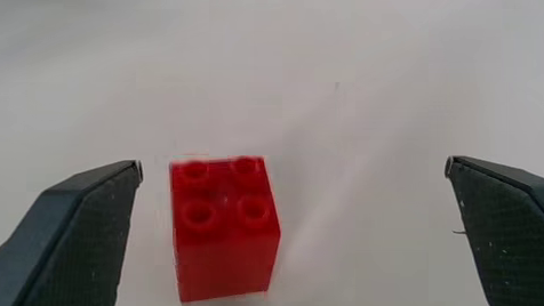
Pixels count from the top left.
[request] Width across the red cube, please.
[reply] About 0.031 metres
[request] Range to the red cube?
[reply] About 0.135 metres
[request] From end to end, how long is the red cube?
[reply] About 0.047 metres
